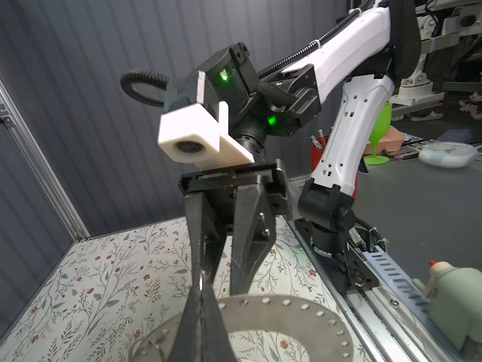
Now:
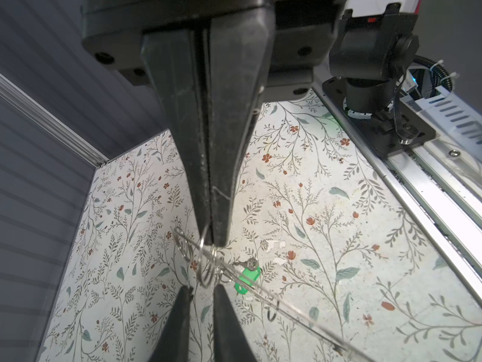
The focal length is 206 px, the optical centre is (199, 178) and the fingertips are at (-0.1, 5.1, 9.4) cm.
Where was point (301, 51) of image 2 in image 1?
[274, 204]
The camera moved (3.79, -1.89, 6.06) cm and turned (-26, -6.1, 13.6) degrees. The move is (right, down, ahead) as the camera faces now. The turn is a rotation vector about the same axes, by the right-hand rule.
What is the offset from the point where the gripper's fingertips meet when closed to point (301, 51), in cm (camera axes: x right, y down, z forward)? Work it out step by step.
Match in image 1: (274, 204)
Lens distortion: small, but non-square pixels can throw off triangulation
Estimated depth: about 9.4 cm
Right of the camera: about 4.7 cm
Down from the camera: about -5.5 cm
From the fingertips = (right, down, depth) - fingertips = (4.7, -5.5, 9.4) - (-0.1, 5.1, 9.4) = (4.8, -10.6, 0.0) cm
If I closed now, would that point be between the fingertips? no
